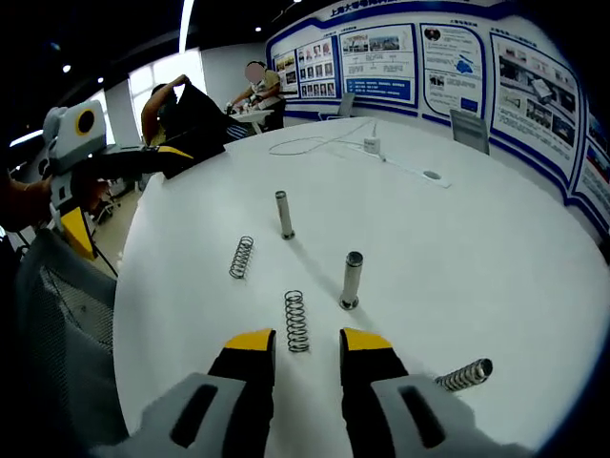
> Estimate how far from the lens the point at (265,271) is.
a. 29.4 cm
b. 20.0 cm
b. 20.0 cm
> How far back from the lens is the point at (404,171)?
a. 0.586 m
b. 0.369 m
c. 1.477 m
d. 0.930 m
b. 0.369 m
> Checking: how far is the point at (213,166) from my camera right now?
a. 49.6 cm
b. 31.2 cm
a. 49.6 cm
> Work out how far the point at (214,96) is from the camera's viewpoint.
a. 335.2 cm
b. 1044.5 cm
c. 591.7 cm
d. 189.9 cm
a. 335.2 cm
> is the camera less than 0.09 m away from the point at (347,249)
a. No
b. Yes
a. No
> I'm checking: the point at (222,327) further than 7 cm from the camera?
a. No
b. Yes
b. Yes
